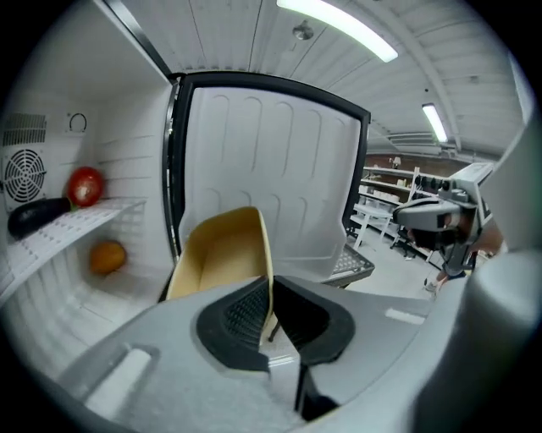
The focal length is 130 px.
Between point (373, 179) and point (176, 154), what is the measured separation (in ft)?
16.455

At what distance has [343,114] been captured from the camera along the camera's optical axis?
0.211 meters

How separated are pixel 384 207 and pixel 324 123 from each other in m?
4.236

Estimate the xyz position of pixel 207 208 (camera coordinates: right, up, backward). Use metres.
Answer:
(-0.128, 0.012, -0.240)

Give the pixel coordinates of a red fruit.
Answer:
[85,184]

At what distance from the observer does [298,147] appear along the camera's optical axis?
0.230 m

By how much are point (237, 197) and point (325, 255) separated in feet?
0.782

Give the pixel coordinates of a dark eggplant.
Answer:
(36, 217)

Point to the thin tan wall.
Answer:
(226,251)

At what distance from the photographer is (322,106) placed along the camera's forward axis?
20.3cm

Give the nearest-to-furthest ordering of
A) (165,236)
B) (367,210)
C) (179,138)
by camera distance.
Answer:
1. (179,138)
2. (165,236)
3. (367,210)

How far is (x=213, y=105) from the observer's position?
0.583 ft

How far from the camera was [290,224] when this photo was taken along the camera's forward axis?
0.282 meters

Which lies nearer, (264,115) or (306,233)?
(264,115)

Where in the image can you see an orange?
(107, 257)

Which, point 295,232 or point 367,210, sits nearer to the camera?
point 295,232

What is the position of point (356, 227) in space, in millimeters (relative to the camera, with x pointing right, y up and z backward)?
(1801, -282, -2407)

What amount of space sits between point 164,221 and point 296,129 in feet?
1.089

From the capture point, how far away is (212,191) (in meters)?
0.233

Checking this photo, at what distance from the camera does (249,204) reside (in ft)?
0.833

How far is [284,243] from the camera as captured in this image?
296mm
